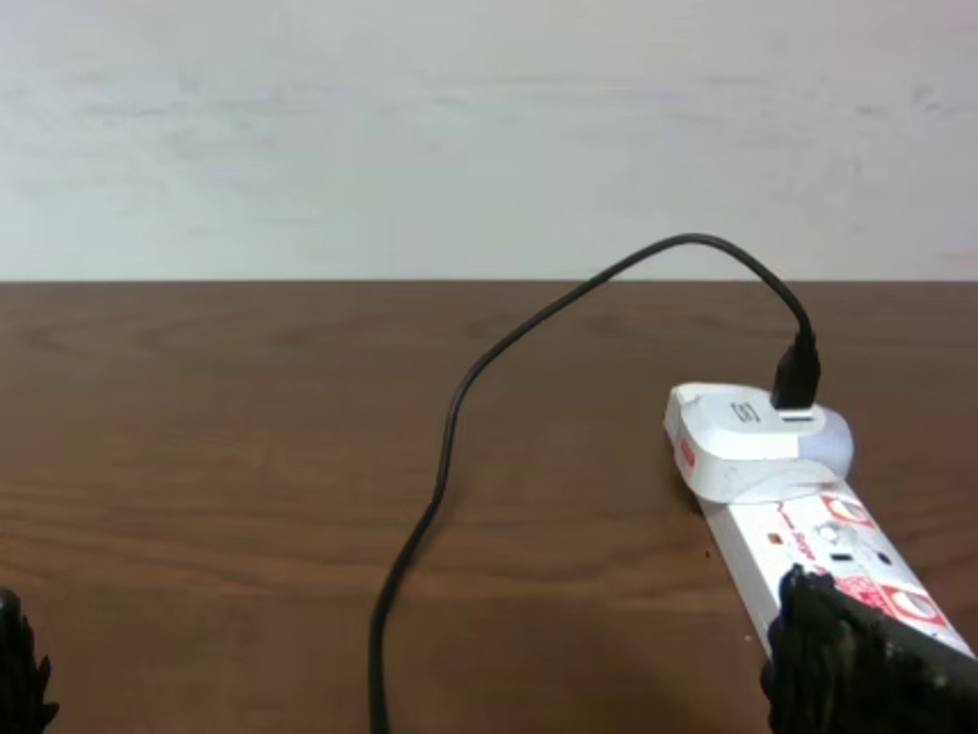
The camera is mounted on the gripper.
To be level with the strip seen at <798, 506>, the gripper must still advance 20.3 centimetres.
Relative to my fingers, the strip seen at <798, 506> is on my right.
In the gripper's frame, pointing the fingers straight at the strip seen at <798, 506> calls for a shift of 17.8 centimetres to the right and 10.5 centimetres down.
